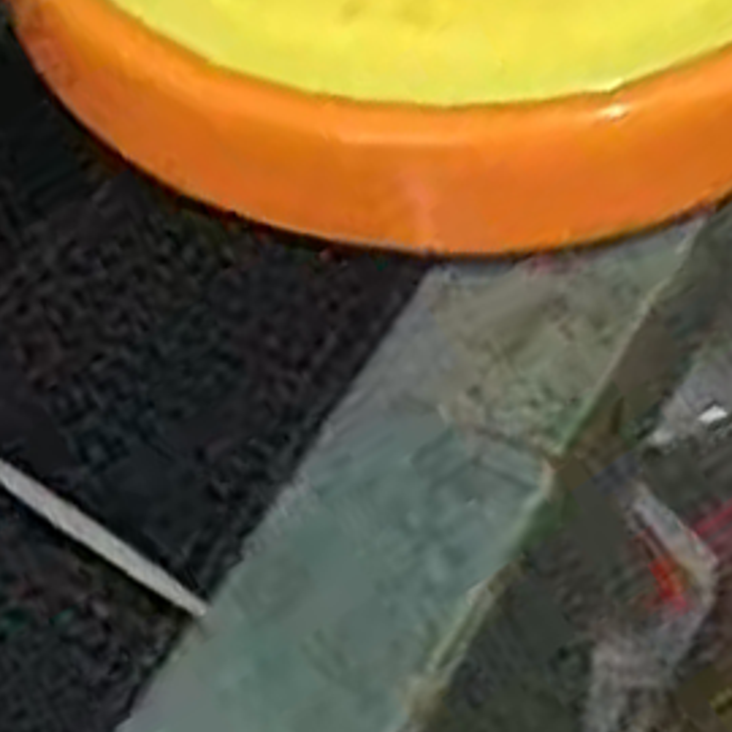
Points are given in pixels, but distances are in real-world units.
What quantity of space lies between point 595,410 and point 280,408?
0.086m

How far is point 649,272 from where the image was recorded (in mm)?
519

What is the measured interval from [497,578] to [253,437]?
76 millimetres

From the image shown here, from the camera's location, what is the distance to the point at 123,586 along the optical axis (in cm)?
47.2

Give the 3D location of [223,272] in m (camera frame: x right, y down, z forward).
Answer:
(-0.041, -0.027, 0.537)

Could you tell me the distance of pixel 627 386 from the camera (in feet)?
1.678

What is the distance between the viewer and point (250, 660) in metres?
0.463

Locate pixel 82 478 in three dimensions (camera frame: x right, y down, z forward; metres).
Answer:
(-0.074, 0.029, 0.492)

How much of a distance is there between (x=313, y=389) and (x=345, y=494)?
1.35 inches

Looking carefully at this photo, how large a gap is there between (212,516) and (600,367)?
0.114 m

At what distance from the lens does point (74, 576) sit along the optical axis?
47.5 centimetres

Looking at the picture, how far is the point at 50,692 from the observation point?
46.2cm

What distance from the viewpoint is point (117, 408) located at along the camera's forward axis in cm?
50.6

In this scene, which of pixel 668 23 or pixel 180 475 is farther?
pixel 668 23

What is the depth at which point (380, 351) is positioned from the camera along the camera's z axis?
20.39 inches

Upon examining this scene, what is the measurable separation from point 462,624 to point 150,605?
7.9 centimetres

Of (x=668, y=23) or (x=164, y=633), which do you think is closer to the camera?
(x=164, y=633)

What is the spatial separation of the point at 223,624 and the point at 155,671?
0.020 m

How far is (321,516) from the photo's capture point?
0.489 metres

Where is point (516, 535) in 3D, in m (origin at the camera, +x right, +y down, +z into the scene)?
(0.040, 0.045, 0.490)
